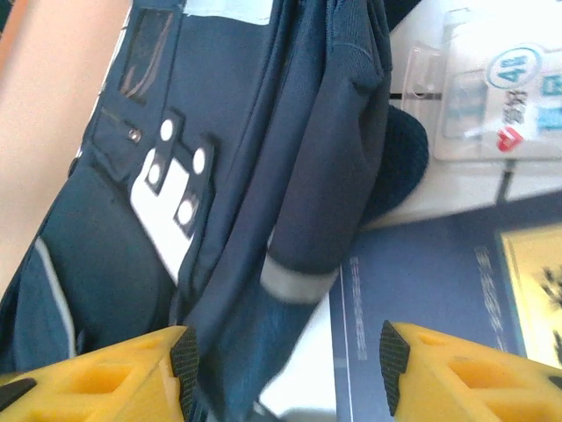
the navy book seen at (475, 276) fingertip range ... 10 cm.
